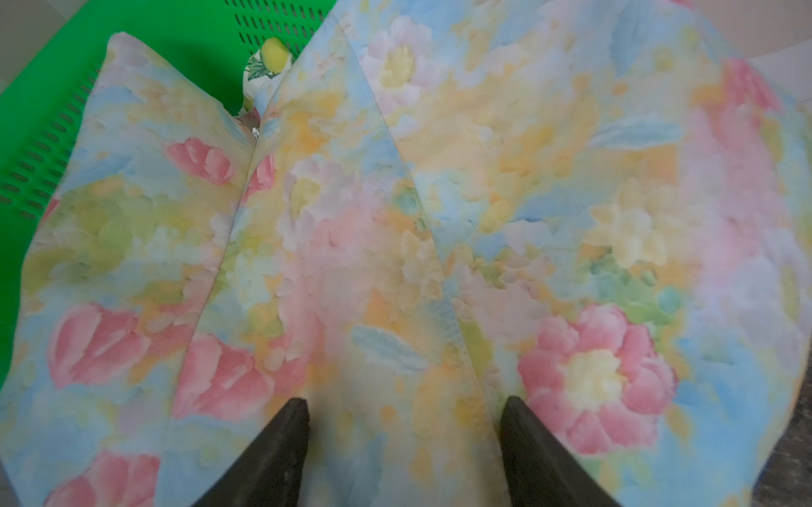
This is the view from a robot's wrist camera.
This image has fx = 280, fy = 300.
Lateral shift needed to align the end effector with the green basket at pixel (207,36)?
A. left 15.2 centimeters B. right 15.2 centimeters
A. left 15.2 centimeters
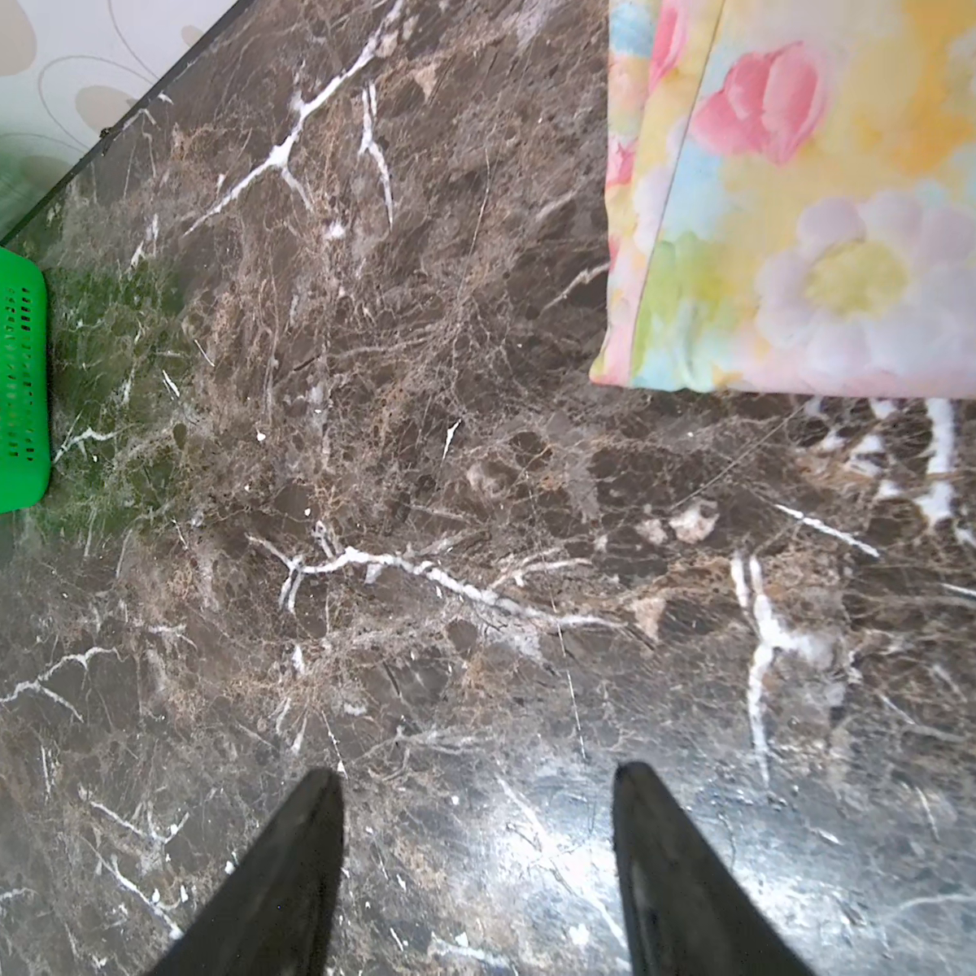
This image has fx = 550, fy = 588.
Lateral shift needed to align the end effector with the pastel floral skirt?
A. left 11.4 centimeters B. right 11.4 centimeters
B. right 11.4 centimeters
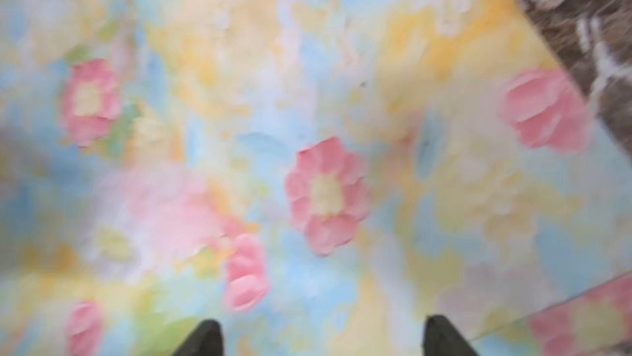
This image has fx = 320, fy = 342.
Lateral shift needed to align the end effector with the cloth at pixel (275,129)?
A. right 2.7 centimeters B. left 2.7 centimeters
B. left 2.7 centimeters
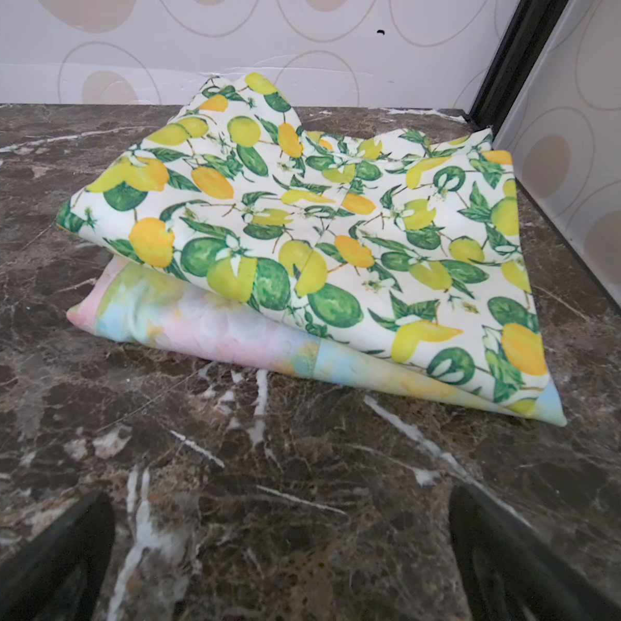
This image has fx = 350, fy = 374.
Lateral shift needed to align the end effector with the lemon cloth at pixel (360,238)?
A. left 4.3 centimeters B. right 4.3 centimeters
B. right 4.3 centimeters
